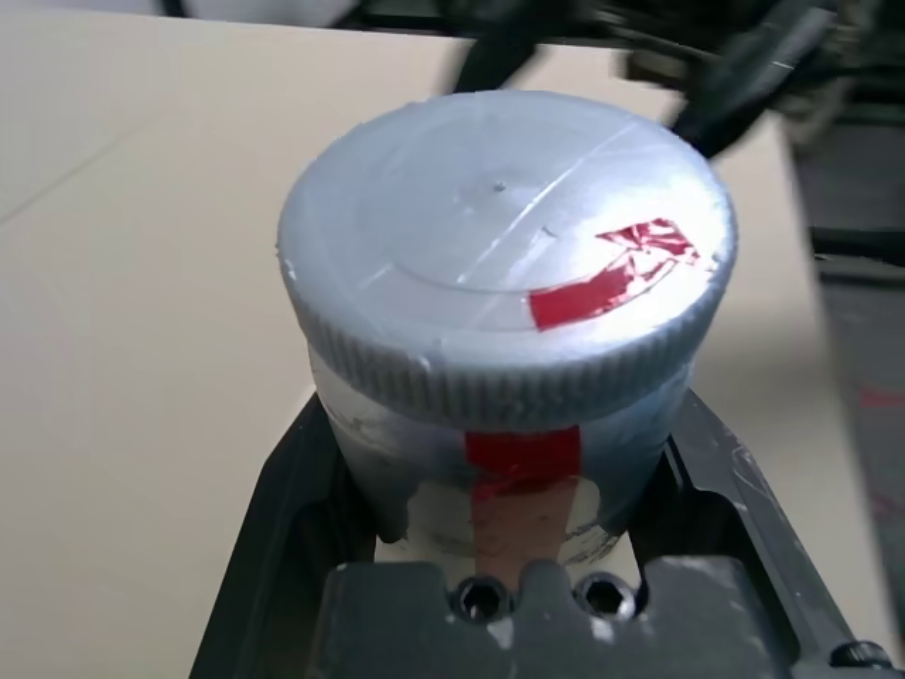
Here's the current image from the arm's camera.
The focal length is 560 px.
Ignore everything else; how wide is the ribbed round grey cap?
Approximately 0.052 m.
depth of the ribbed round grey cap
Approximately 0.063 m.
